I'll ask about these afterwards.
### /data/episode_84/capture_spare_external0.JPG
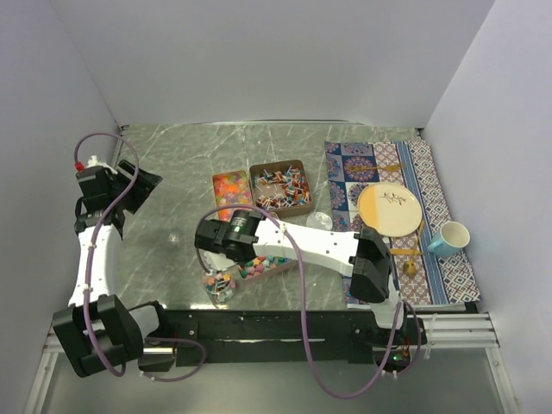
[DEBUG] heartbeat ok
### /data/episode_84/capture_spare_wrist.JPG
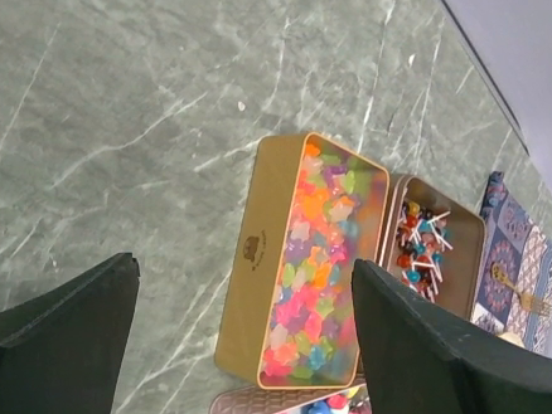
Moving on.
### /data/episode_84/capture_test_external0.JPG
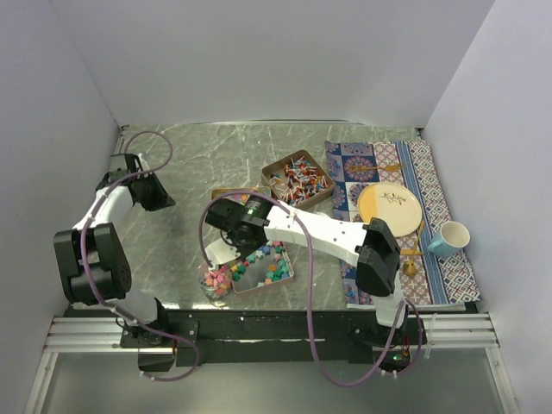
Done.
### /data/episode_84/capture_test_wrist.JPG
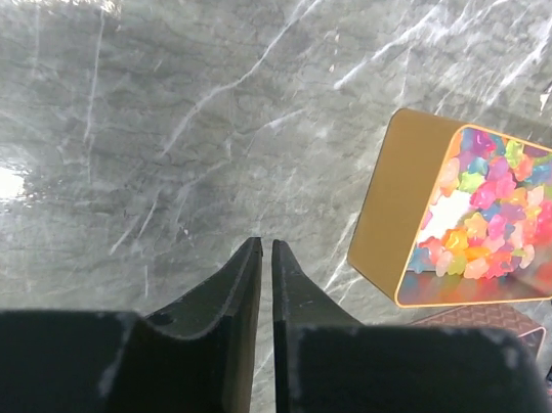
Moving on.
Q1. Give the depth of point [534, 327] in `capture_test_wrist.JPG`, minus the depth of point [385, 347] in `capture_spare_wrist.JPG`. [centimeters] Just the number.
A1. 22.1

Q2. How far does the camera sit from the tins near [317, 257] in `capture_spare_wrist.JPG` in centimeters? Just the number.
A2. 42.9

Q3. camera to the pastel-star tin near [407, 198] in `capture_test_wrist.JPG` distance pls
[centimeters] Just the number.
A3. 23.3

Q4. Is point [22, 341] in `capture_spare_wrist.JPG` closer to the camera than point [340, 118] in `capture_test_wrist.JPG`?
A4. yep

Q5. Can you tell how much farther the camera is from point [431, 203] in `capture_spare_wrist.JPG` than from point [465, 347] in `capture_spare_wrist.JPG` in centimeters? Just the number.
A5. 45.0

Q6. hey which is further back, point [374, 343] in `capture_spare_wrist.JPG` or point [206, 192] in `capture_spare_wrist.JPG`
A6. point [206, 192] in `capture_spare_wrist.JPG`

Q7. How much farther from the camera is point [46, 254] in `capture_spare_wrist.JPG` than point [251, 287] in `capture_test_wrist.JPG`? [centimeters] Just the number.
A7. 18.8

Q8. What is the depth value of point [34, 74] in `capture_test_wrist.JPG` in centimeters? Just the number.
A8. 16.4

